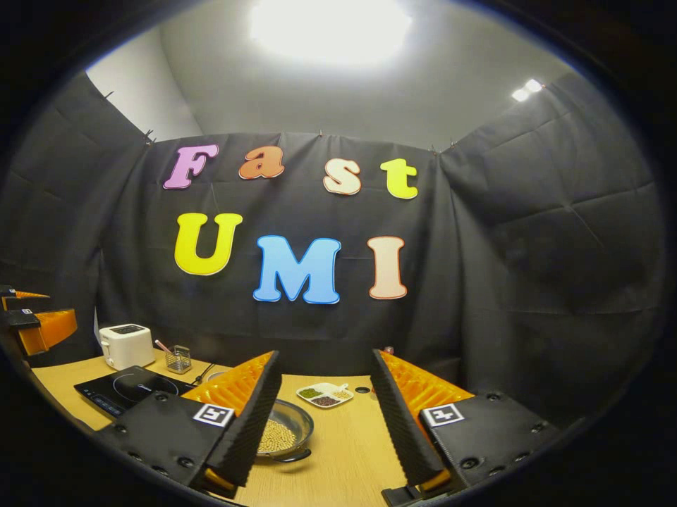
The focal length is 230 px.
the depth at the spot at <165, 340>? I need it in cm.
73.8 cm
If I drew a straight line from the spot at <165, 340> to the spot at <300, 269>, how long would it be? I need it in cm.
76.1 cm
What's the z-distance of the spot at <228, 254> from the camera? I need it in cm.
89.1 cm
